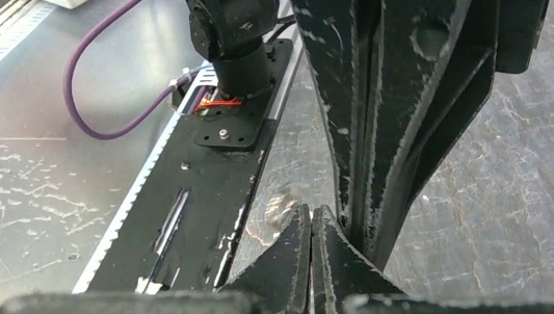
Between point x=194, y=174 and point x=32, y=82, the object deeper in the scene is point x=32, y=82.
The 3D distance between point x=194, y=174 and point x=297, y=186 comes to 11.0 centimeters.
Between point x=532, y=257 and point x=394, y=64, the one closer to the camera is point x=394, y=64.
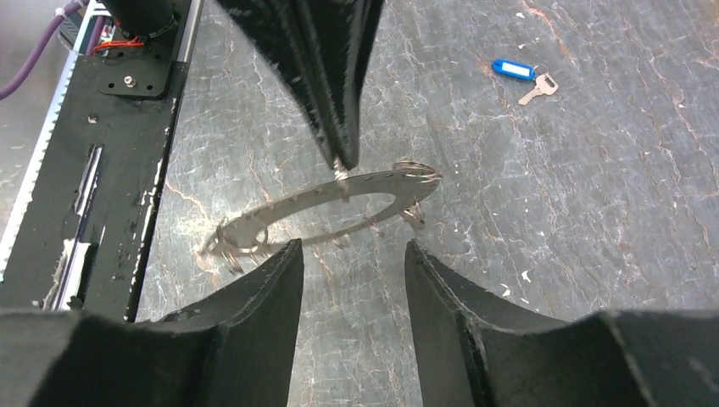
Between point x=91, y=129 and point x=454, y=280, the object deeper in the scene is point x=91, y=129.
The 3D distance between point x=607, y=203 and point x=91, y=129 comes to 52.7 centimeters.
